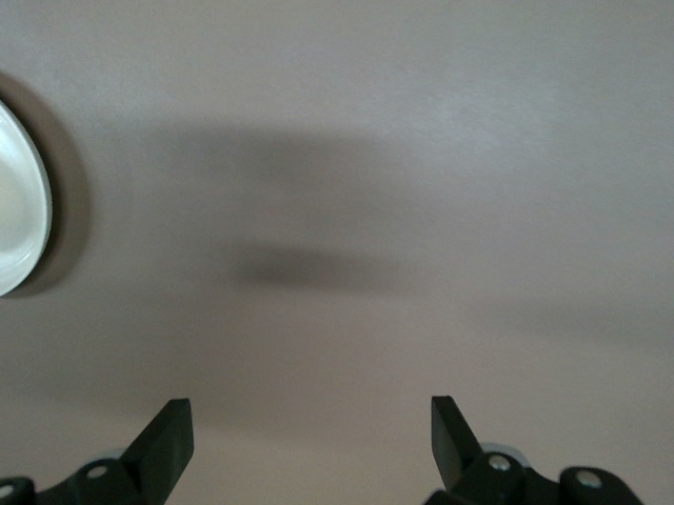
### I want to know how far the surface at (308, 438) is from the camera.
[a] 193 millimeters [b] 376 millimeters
[b]

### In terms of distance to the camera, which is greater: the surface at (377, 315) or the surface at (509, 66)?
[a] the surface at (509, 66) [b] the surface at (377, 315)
[b]

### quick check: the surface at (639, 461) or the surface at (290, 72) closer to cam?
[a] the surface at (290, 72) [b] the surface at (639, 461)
[a]

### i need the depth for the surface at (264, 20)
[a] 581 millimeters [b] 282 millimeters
[b]

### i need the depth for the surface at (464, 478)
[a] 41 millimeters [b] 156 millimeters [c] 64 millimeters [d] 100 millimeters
[d]

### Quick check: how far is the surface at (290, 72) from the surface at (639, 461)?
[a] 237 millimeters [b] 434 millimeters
[b]

